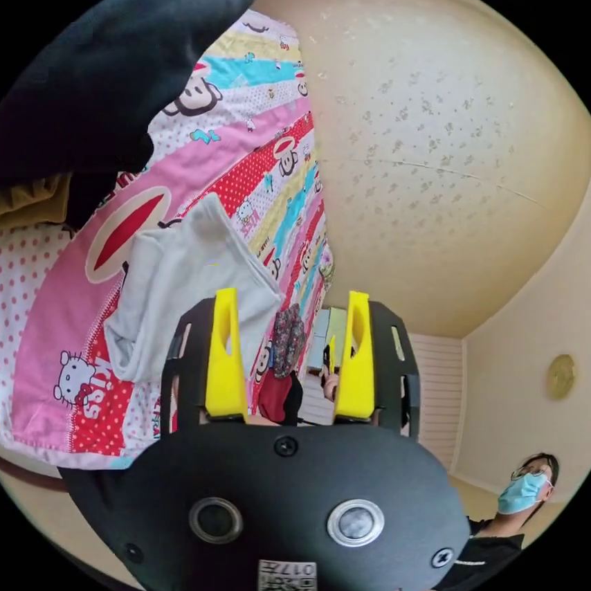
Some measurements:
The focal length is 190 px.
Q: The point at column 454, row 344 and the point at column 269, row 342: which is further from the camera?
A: the point at column 454, row 344
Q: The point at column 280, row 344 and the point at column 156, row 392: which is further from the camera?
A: the point at column 280, row 344
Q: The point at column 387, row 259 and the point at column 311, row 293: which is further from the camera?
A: the point at column 387, row 259
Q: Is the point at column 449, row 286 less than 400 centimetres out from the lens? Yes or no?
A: yes
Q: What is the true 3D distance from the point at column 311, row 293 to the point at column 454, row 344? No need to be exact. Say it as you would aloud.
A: three hundred twenty-two centimetres
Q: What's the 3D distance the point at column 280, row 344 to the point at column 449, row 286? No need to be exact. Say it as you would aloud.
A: two hundred six centimetres
